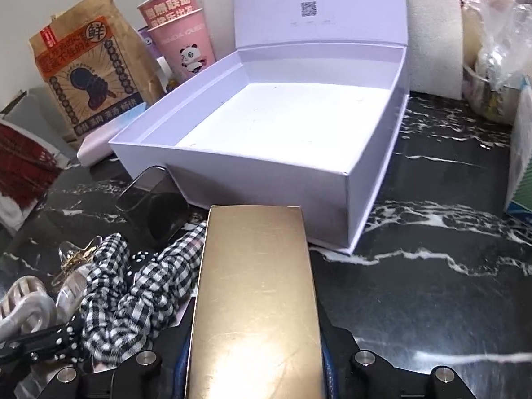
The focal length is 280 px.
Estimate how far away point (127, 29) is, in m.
0.31
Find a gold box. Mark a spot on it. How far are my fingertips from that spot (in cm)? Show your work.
Where the fingertips would meet: pixel (258, 307), depth ≈ 12.9 cm
Gold box: pixel (255, 375), depth ≈ 7.7 cm
Forward = object depth - fingertip depth = 7.7 - 12.9 = -5.2 cm
Right of the fingertips ≈ -0.1 cm
Down from the fingertips ≈ 0.8 cm
Straight-line distance = √(forward² + right² + down²) = √((-5.2)² + (-0.1)² + 0.8²) = 5.3 cm
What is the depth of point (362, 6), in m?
0.21
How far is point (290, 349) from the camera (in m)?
0.08
